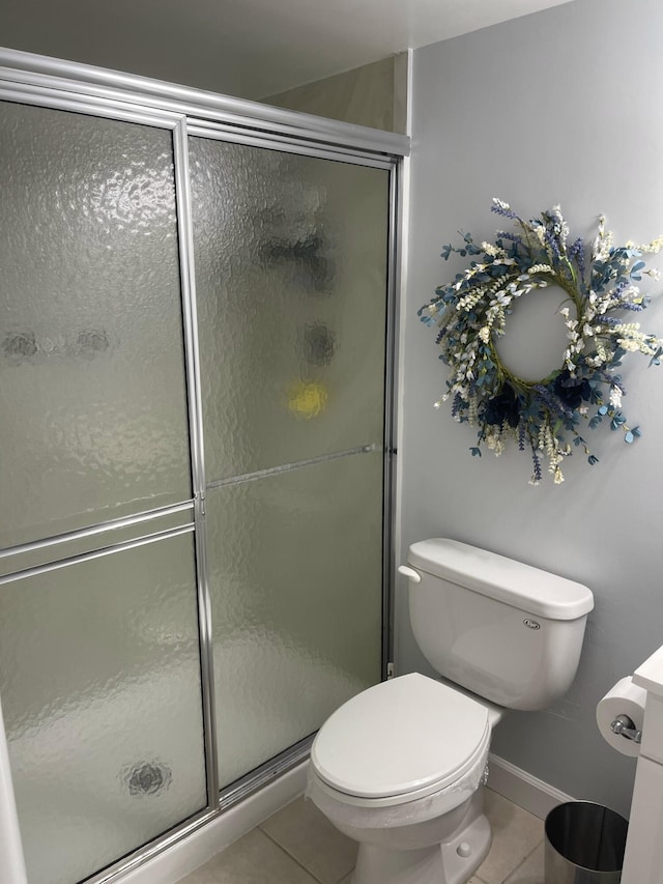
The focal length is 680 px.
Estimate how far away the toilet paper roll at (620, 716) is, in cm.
134.7
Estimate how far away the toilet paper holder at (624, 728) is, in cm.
134.3
